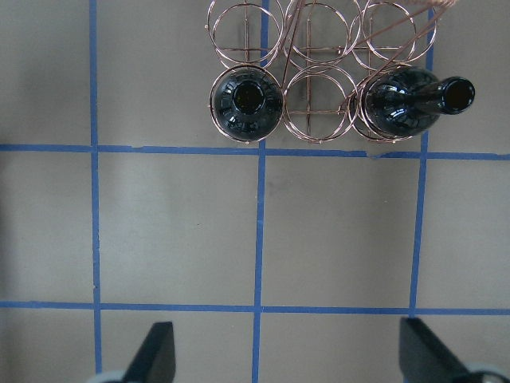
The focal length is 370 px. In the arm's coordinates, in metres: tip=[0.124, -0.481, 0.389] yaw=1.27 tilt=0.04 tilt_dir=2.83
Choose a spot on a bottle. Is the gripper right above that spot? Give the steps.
Bottle: at (404, 100)
Spot straight below the gripper: (265, 217)
Error right in the picture ≈ 0.131 m
Error up in the picture ≈ 0.134 m
Picture right, in the arm's axes = (cos(yaw), sin(yaw)) = (cos(1.27), sin(1.27)) = (0.296, 0.955)
Picture up, in the arm's axes = (-sin(yaw), cos(yaw)) = (-0.955, 0.296)
Move = error right * picture right + error up * picture up = 0.131 * (0.296, 0.955) + 0.134 * (-0.955, 0.296) = (-0.089, 0.165) m
Goal = tip + move = (0.124, -0.481) + (-0.089, 0.165) = (0.035, -0.316) m
Length of the move = sqrt((-0.089)^2 + 0.165^2) = 0.187 m
Lined up (within 0.02 m)? 0.187 >= 0.02, so no
